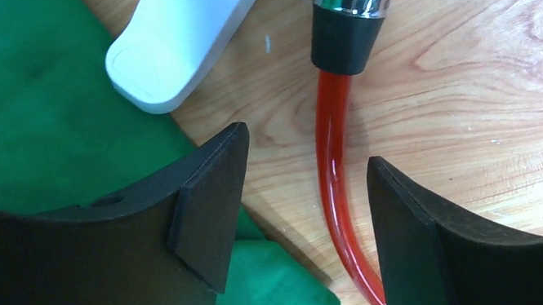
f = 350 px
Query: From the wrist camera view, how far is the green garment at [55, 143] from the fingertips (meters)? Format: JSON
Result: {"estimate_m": 0.094}
